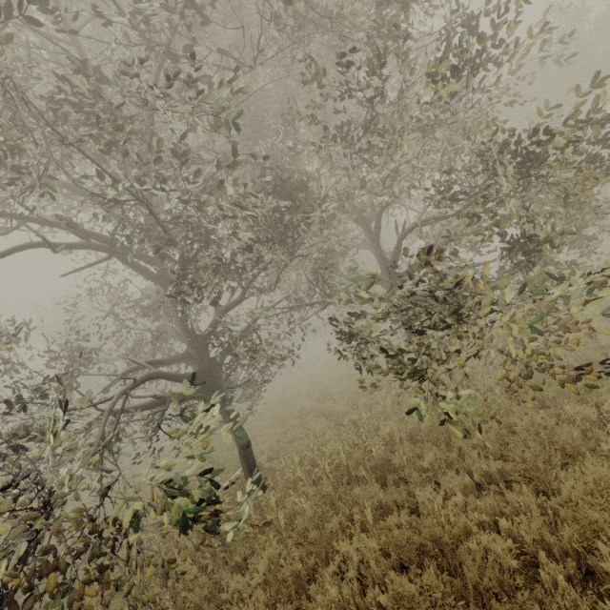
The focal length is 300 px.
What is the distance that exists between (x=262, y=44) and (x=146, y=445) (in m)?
28.0

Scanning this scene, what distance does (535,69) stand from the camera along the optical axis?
14.8m

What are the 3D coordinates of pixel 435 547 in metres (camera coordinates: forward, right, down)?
(3.74, 1.59, 2.97)

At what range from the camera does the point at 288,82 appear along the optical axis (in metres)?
8.35

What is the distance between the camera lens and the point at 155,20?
15.5ft

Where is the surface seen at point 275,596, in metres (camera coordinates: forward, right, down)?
(4.29, -0.41, 4.10)

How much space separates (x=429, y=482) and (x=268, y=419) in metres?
10.8

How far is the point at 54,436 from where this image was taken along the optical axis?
332 cm

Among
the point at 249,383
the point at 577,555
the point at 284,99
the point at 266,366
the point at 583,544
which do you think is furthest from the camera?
the point at 249,383

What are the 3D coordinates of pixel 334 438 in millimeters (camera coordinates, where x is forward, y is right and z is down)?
(7965, 759, 3497)

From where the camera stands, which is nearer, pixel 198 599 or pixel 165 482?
pixel 165 482

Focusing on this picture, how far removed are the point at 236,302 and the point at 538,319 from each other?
6.83 meters

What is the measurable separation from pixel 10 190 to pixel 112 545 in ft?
13.6

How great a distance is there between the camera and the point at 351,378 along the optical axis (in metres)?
16.6

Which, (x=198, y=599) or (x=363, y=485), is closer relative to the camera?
(x=198, y=599)

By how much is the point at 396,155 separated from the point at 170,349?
10.5m

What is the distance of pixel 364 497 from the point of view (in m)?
5.23

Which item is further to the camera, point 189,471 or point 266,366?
point 266,366

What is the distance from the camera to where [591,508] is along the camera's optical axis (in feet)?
10.8

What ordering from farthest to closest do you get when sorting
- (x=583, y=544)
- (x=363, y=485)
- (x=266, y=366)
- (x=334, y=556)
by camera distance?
(x=266, y=366), (x=363, y=485), (x=334, y=556), (x=583, y=544)

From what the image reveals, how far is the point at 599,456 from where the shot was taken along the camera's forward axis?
4.20 meters

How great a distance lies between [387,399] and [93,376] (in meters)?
32.2

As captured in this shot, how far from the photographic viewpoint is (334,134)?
5.66 metres
